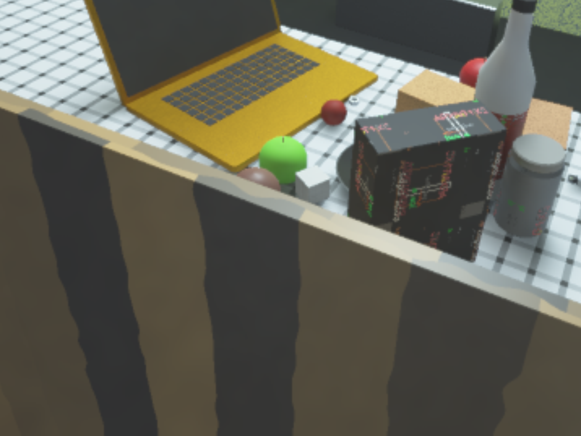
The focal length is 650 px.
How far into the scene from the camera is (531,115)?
1.025 m

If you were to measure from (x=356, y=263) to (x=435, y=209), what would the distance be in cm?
27.7

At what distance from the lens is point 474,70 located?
1053 mm

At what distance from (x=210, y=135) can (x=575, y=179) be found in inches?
21.64

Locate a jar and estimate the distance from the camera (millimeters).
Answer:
[529,185], 783 millimeters

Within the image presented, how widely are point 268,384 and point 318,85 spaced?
60.2 cm

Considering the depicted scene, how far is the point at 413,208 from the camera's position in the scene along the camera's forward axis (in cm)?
71.3

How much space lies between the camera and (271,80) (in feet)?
3.649

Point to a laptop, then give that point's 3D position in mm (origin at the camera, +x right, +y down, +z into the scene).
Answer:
(208, 44), at (-141, -303, 1134)

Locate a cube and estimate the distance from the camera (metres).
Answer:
[312, 185], 0.877 metres

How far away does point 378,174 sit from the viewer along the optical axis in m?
0.662

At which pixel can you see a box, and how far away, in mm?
[427, 174], 684 mm

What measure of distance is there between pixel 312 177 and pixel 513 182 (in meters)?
0.269

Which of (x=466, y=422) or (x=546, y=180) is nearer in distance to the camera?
(x=466, y=422)

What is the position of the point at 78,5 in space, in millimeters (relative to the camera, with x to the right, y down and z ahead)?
(-418, -428, 1333)

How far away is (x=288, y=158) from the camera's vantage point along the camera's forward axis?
0.888m

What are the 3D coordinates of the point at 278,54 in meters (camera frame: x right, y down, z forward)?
(-0.023, -0.301, 1.179)

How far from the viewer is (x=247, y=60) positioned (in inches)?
45.65

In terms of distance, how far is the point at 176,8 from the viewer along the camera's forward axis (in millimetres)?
1074
